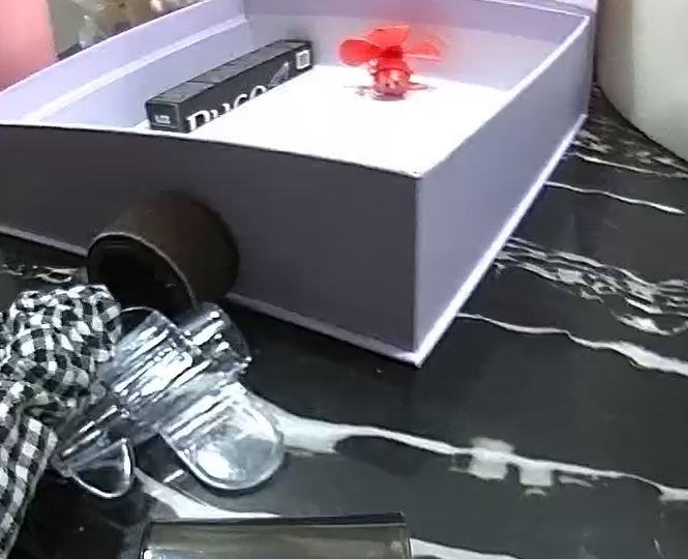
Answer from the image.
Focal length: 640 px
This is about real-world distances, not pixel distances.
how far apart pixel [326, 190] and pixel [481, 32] roughly 222 millimetres
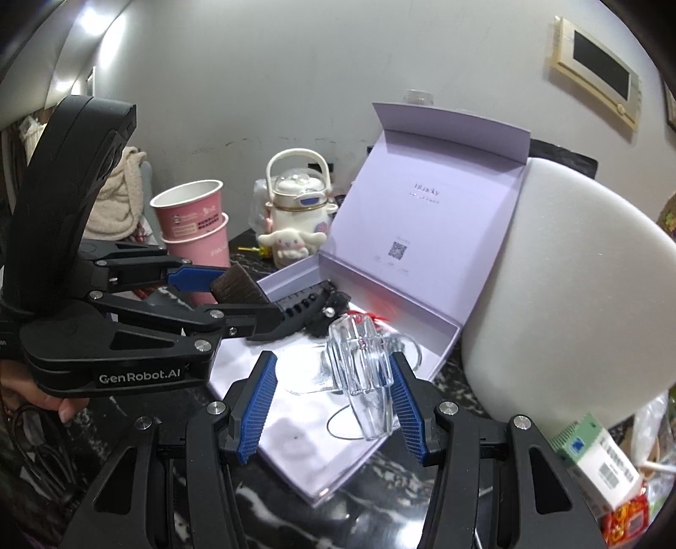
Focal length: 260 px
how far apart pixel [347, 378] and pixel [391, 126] roughly 371 millimetres
